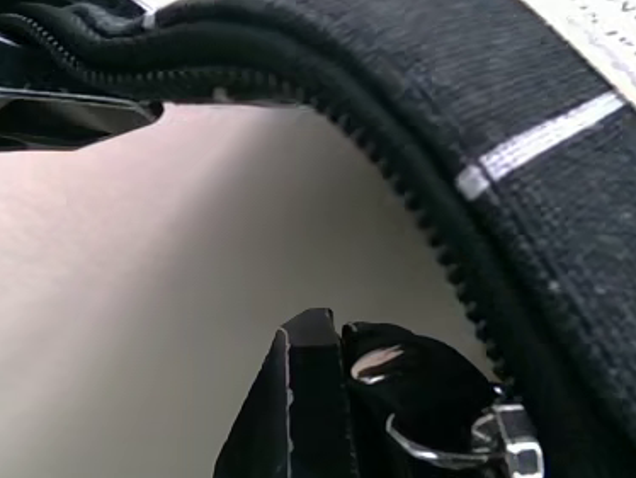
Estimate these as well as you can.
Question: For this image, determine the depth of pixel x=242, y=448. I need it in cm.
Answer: 6.9 centimeters.

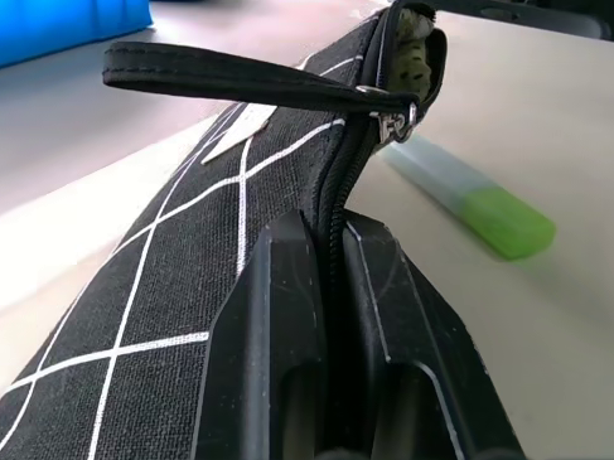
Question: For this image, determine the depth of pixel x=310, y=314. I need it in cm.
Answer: 6.5 centimeters.

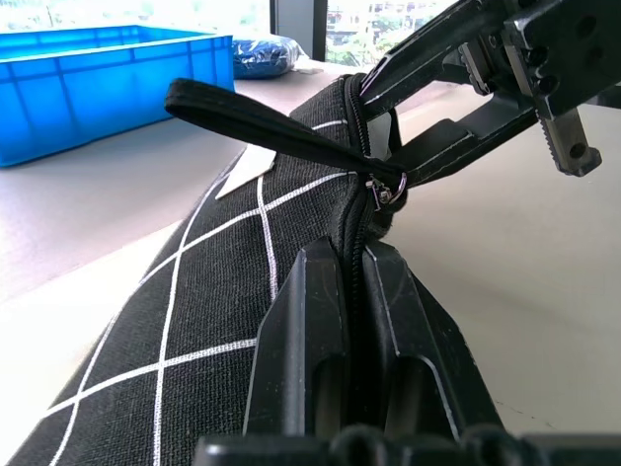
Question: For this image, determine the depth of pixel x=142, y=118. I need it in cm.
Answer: 43.5 centimeters.

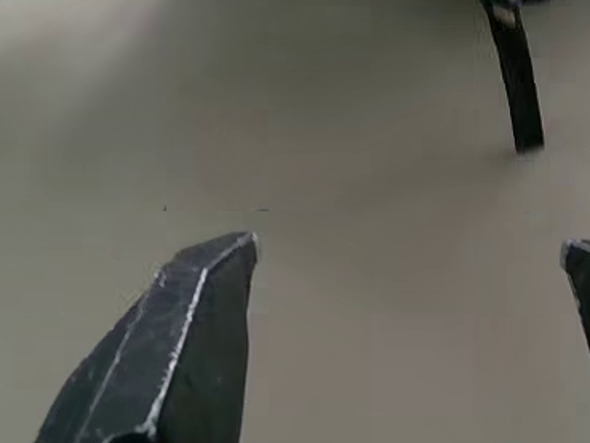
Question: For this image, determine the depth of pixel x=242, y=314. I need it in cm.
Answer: 9.0 centimeters.

